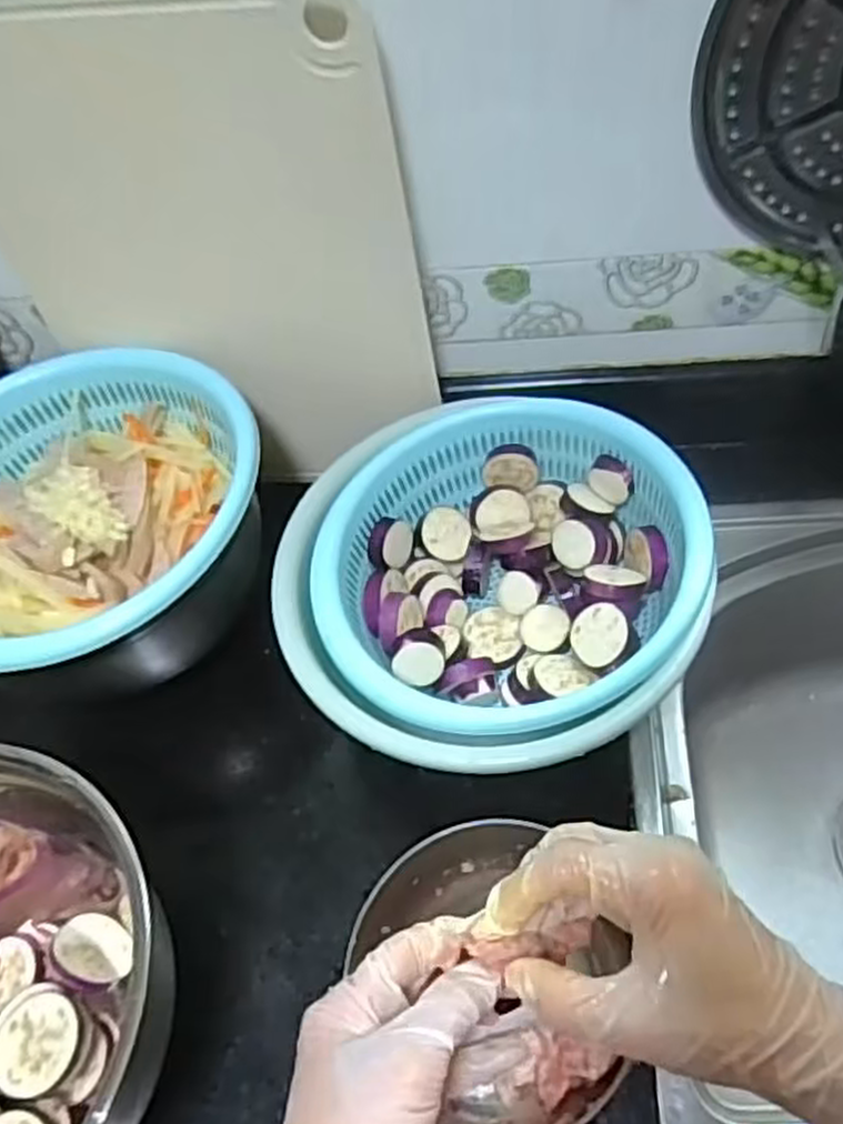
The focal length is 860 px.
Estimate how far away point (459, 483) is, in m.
0.478
